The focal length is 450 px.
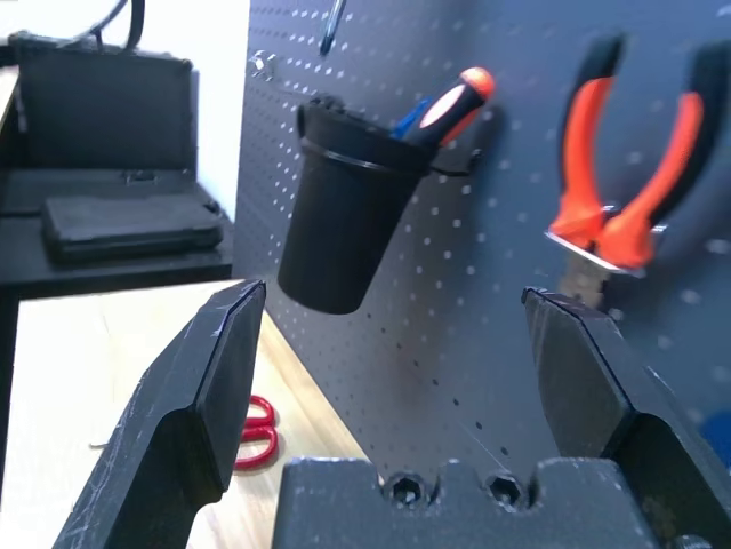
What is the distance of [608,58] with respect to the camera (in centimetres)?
17.6

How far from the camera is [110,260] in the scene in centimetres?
90.1

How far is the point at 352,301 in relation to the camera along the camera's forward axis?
11.70 inches

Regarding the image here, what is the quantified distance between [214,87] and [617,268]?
1254 mm

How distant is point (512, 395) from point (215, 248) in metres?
0.879

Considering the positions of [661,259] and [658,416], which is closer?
[658,416]

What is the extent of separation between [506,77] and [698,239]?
0.141 metres

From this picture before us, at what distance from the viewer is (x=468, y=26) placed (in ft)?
0.957

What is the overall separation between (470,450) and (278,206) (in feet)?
1.244

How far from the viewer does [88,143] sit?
4.405ft

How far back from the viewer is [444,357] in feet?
1.114

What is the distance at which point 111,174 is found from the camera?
1357 millimetres

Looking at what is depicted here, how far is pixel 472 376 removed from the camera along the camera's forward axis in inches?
12.45

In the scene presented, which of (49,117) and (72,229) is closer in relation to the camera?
(72,229)

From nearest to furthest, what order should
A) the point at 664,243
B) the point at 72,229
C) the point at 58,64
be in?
the point at 664,243 → the point at 72,229 → the point at 58,64

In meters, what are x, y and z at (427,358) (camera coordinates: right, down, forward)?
(0.054, 0.068, 0.357)

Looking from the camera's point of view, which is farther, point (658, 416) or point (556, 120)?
point (556, 120)

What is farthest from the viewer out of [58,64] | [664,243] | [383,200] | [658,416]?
[58,64]

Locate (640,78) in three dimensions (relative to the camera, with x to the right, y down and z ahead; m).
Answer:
(0.131, -0.090, 0.209)

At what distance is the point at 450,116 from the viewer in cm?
26.1

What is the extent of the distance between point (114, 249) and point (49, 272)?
12.0 centimetres

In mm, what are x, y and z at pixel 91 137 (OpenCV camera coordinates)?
(-795, -399, 1338)

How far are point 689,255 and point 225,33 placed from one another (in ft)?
3.710
